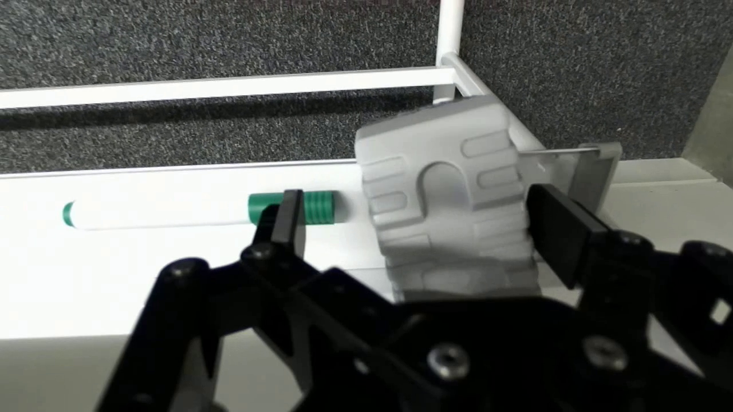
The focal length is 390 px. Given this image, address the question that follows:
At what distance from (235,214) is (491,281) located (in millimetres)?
127

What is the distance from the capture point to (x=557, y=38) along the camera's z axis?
79.1cm

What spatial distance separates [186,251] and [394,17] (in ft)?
2.292

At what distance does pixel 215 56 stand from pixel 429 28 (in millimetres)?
438

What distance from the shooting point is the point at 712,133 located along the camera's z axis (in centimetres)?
85.7

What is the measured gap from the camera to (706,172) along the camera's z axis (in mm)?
877

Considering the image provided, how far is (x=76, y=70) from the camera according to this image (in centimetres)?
81.5

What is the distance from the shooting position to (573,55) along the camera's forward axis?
811mm

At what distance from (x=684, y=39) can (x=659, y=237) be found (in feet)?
1.363

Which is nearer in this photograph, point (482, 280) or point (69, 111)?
point (482, 280)

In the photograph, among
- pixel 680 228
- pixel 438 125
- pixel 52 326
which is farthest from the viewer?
pixel 680 228

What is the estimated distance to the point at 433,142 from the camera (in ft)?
0.497

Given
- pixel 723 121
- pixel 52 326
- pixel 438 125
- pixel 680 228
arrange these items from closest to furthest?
pixel 438 125
pixel 52 326
pixel 680 228
pixel 723 121

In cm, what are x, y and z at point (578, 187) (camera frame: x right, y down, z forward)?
(11.2, -0.9, 20.1)

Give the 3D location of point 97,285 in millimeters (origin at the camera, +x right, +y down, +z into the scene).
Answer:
(-148, 45, 221)

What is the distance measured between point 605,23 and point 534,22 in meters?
0.142

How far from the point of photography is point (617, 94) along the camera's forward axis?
855 millimetres

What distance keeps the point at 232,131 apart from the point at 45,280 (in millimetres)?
715

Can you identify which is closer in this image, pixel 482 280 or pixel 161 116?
pixel 482 280

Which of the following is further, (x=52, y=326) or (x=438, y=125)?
(x=52, y=326)

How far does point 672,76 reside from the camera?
2.737 feet

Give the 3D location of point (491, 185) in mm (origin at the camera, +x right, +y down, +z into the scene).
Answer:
(51, -8, 152)

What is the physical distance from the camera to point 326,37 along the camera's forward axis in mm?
786
